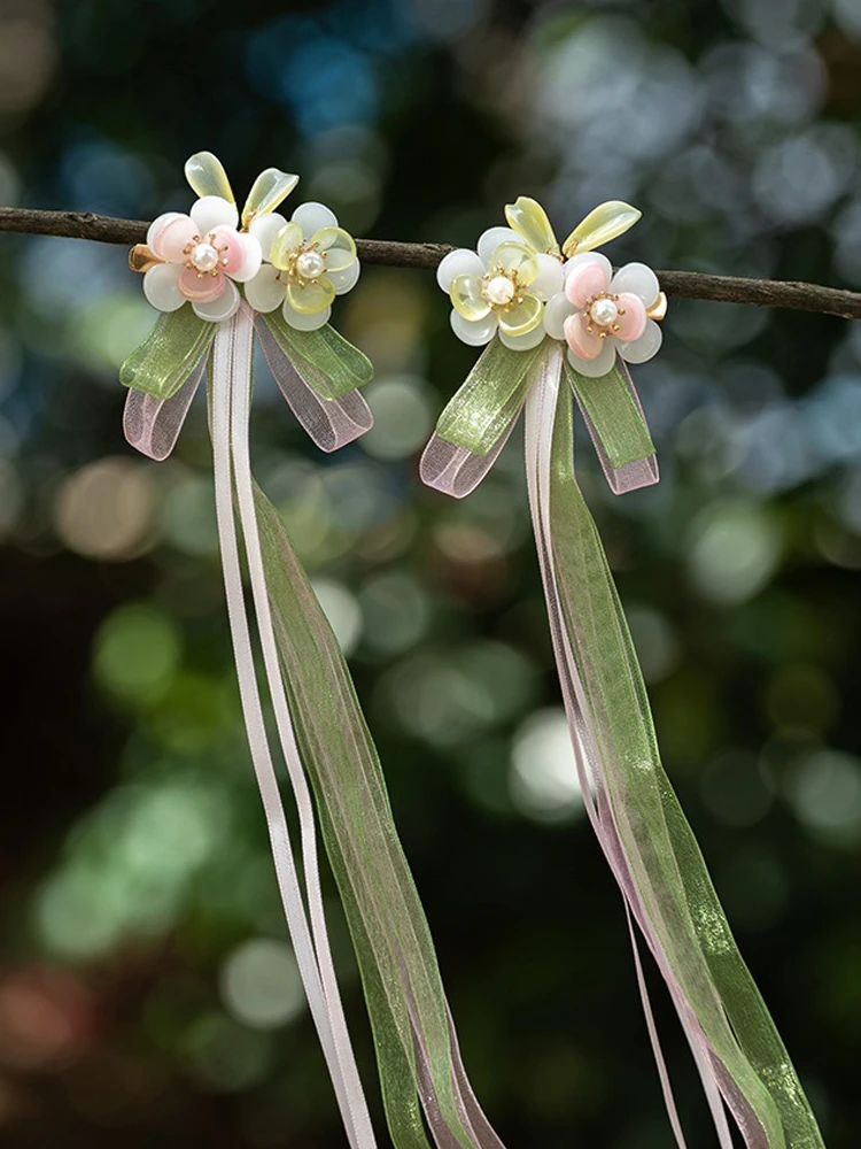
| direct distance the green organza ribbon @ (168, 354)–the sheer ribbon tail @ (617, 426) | 4 in. |
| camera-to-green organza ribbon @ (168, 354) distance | 18 in. |
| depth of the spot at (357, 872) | 18 in. |
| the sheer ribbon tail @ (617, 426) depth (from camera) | 18 in. |
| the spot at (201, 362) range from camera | 18 in. |
